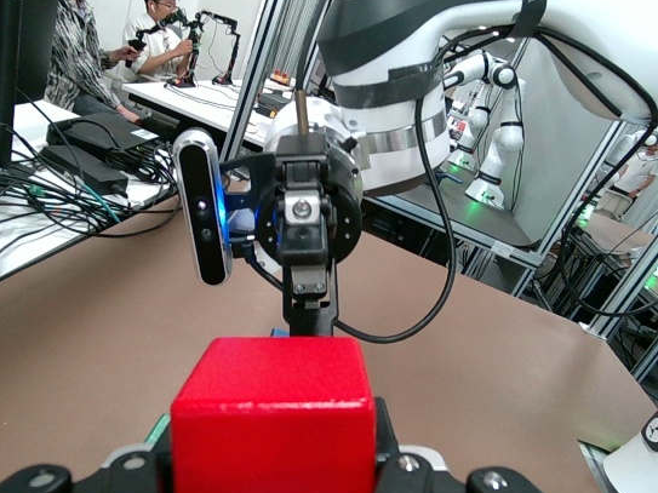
In the real scene, point (x=491, y=172) and point (x=366, y=3) are separated by 228.4 cm, point to point.
The camera sees point (x=297, y=175) at a depth of 28.3 cm.
The nearer to the camera, of point (x=390, y=452) and point (x=366, y=3), is point (x=390, y=452).
